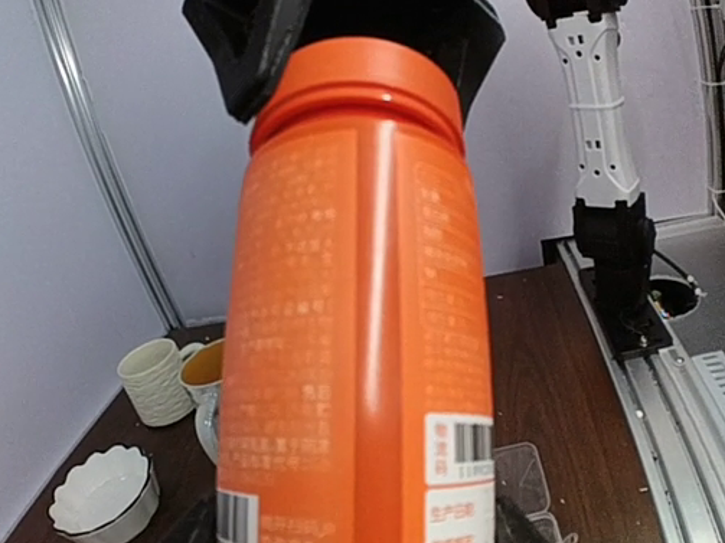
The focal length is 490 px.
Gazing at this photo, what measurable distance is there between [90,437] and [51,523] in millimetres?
172

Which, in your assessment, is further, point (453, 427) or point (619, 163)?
point (619, 163)

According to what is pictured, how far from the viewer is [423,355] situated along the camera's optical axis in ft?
0.238

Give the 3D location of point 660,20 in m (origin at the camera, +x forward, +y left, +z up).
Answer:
(0.555, -0.438, 0.366)

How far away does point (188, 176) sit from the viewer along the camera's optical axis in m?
0.799

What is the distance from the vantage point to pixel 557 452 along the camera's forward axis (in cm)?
38.9

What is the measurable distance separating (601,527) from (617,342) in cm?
22.8

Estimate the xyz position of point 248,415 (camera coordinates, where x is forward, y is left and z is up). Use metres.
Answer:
(0.073, 0.018, -0.023)

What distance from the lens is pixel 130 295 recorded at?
83.3 centimetres

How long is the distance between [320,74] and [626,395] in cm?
44.9

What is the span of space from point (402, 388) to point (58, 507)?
1.804ft

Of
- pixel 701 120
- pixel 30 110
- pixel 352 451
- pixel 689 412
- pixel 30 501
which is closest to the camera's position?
pixel 352 451

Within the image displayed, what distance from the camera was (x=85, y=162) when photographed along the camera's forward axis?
773 mm

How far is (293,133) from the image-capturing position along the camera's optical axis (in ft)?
0.291

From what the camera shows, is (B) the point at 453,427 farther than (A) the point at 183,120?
No

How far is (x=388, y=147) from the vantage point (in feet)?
0.276

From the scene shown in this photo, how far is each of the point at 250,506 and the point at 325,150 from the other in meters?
0.061

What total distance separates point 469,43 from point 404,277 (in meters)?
0.108

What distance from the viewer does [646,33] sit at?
57.0 cm

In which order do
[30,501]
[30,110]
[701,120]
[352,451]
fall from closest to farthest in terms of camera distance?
[352,451]
[30,501]
[701,120]
[30,110]

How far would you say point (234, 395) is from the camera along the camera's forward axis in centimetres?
7.7

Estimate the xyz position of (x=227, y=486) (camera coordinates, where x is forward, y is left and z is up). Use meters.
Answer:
(0.073, 0.022, -0.035)

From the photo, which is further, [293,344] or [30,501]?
[30,501]
